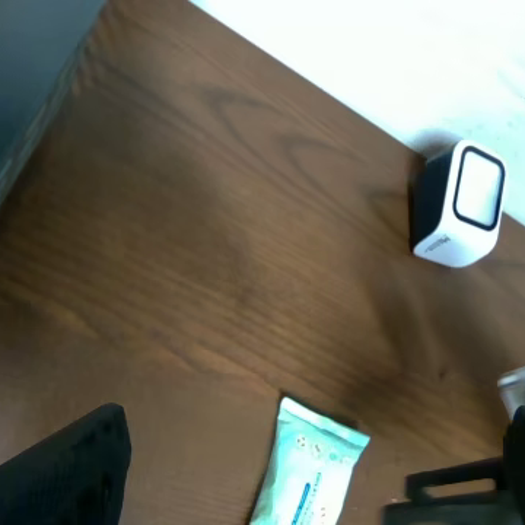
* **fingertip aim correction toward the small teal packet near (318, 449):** 4 millimetres to the right, then 251 millimetres down
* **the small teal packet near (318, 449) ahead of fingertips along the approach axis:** 224 millimetres
